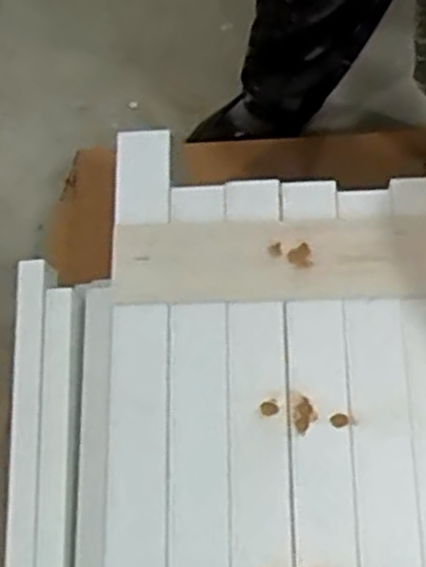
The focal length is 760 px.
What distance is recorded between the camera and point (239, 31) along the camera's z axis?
1096 mm

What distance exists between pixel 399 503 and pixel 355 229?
217 mm

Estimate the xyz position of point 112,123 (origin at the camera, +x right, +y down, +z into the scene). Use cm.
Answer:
(-14.3, -22.8, 109.3)

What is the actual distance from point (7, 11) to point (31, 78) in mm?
136

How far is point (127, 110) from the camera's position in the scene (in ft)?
3.575

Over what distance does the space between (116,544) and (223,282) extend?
8.46 inches

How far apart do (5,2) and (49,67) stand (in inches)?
5.91

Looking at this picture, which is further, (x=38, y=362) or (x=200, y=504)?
(x=38, y=362)

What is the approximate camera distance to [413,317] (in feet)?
1.933

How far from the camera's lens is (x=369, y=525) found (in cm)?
56.1

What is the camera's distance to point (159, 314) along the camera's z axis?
2.039 ft

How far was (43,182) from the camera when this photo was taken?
3.498ft

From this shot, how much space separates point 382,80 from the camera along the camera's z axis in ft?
3.466

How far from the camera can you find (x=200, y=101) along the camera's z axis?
42.56 inches

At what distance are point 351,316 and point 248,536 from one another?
18.4 centimetres

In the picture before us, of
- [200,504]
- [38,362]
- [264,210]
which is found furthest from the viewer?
[38,362]

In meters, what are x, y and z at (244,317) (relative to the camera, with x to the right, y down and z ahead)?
(0.026, 0.027, 0.612)

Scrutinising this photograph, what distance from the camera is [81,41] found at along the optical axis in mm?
1169

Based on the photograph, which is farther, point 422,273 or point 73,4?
point 73,4

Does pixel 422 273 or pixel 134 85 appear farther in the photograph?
pixel 134 85

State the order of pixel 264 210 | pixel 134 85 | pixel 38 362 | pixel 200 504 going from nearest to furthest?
pixel 200 504 → pixel 264 210 → pixel 38 362 → pixel 134 85

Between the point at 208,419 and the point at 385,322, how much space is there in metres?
0.157

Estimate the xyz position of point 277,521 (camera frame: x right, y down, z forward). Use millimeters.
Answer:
(48, 177, 567)
